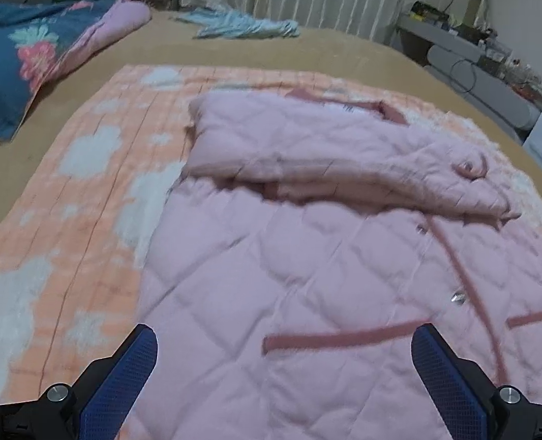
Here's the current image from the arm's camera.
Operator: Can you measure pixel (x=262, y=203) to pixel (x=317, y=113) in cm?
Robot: around 16.1 centimeters
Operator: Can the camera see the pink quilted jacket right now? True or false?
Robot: true
